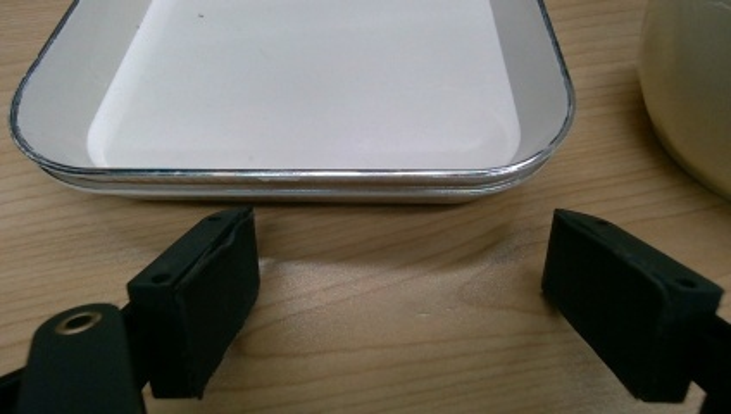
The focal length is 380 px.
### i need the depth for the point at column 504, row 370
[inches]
3.7 inches

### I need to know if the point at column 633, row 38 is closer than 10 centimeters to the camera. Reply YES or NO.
NO

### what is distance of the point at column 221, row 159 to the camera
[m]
0.115 meters

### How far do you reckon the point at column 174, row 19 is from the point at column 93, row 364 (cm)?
14.0 centimeters

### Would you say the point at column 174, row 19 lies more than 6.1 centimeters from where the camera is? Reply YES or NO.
YES

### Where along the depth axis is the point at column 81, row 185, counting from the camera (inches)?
3.8 inches

